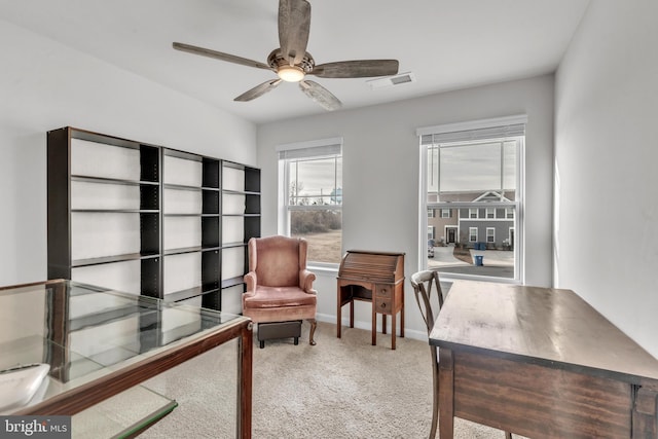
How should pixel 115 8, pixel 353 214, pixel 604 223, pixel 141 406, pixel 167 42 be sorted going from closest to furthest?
1. pixel 141 406
2. pixel 604 223
3. pixel 115 8
4. pixel 167 42
5. pixel 353 214

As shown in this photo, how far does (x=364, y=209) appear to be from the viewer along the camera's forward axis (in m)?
3.65

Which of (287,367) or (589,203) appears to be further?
(287,367)

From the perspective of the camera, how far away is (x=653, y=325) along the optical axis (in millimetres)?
1108

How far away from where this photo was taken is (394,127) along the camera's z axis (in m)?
3.48

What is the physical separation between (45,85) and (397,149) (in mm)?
3130

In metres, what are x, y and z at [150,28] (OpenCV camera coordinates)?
(-1.25, -1.34, 2.14)

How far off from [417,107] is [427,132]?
12.3 inches

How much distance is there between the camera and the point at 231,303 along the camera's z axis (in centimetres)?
392

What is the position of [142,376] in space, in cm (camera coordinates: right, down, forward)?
(-45, 38, 74)

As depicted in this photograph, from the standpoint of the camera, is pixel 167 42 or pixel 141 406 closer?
pixel 141 406

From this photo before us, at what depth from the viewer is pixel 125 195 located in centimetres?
281

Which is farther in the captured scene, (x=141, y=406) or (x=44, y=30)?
(x=44, y=30)

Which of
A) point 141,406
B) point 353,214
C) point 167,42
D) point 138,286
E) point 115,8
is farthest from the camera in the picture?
point 353,214

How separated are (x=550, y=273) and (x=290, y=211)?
3024 mm

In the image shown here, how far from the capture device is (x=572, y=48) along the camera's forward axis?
87.4 inches

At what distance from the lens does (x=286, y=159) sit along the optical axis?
4184 millimetres

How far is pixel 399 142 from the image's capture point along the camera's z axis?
3.46 meters

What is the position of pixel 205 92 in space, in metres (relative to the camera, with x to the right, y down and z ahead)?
(-1.31, -1.35, 3.24)

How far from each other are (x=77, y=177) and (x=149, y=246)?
0.84 meters

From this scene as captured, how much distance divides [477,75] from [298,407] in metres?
3.15

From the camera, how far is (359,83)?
9.80 ft

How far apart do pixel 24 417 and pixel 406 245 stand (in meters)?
3.21
